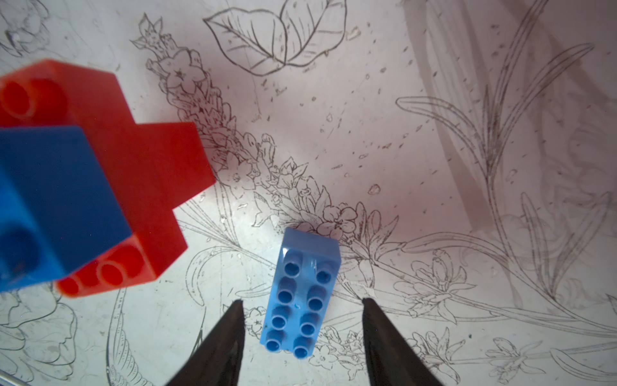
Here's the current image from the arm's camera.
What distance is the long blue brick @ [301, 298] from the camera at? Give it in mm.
114 millimetres
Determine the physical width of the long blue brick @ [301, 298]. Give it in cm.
3.0 centimetres
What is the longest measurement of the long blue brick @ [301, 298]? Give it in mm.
64 millimetres
